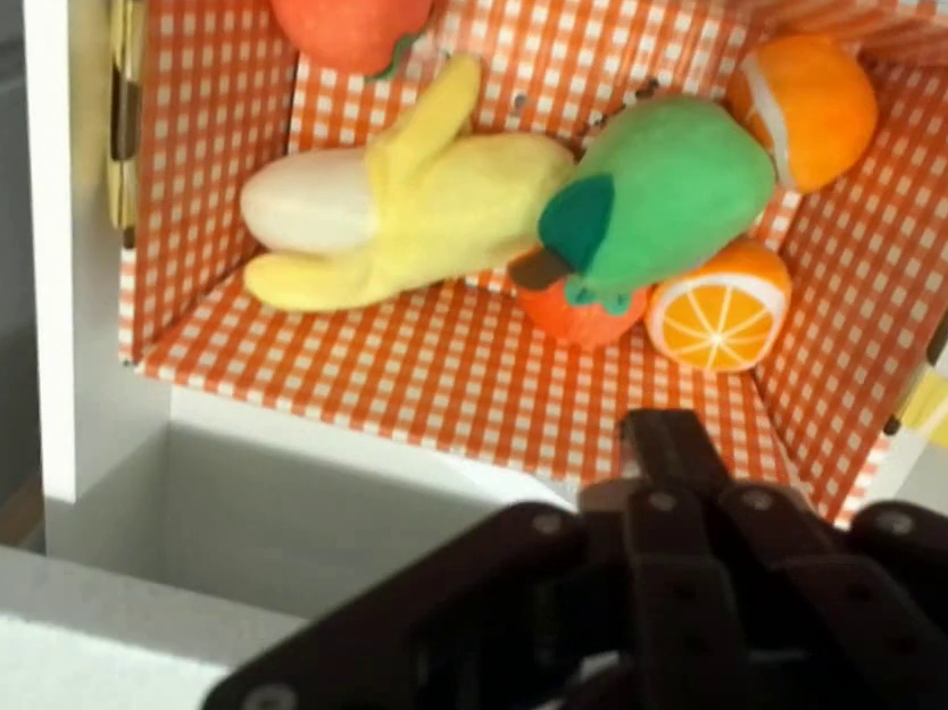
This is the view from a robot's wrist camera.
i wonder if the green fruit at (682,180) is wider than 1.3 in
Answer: yes
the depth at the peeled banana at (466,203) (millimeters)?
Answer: It's roughly 305 mm from the lens.
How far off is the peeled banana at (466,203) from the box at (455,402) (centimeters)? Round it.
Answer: 8 cm or so.
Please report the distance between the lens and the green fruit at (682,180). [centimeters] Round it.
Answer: Depth: 28 cm.
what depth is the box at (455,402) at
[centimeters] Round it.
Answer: Around 32 cm.
